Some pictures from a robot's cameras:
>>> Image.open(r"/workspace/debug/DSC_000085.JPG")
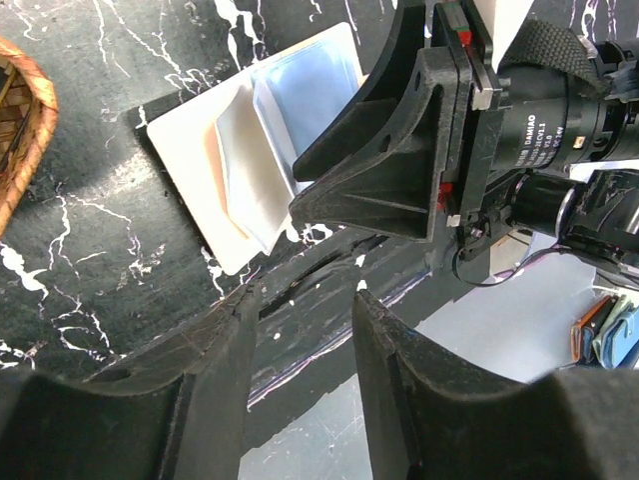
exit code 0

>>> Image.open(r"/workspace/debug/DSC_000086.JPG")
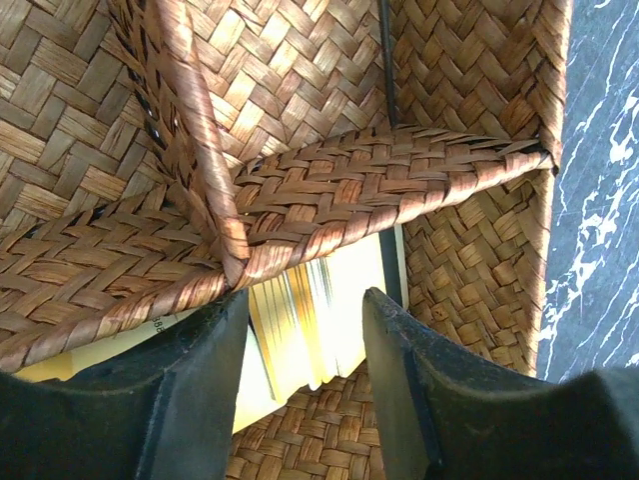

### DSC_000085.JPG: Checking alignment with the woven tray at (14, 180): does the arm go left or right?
left

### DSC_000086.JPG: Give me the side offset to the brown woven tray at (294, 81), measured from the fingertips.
left by 0.3 centimetres

